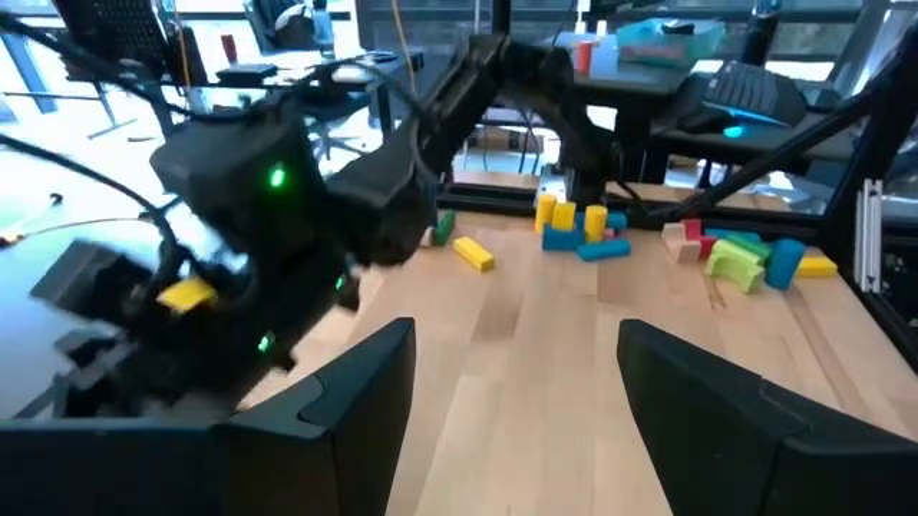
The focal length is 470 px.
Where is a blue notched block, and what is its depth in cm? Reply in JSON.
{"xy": [613, 248], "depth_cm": 66.1}
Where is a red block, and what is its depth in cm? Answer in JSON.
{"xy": [693, 222], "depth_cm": 69.0}
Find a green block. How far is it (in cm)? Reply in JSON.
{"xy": [451, 222], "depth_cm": 73.2}
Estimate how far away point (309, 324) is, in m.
0.28
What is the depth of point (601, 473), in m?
0.39
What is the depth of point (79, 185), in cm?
299.4
